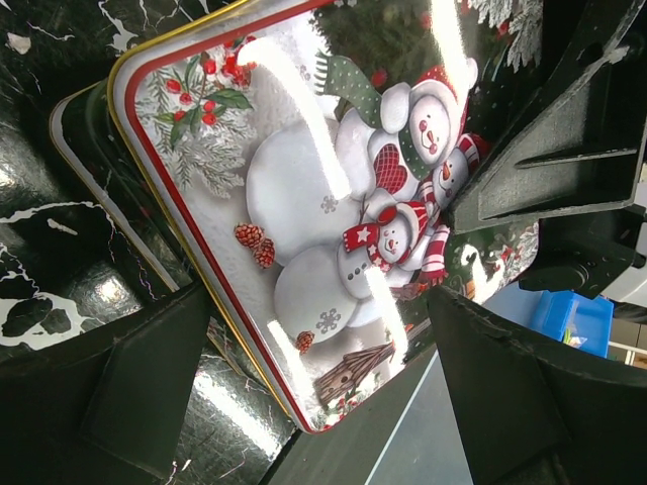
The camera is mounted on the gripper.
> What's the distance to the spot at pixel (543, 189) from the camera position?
16.8 centimetres
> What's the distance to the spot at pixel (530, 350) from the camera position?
8.8 centimetres
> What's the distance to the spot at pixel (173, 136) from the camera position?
10.2 centimetres
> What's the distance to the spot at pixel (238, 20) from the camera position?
10.4 centimetres
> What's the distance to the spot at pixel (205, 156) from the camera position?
10.8 centimetres
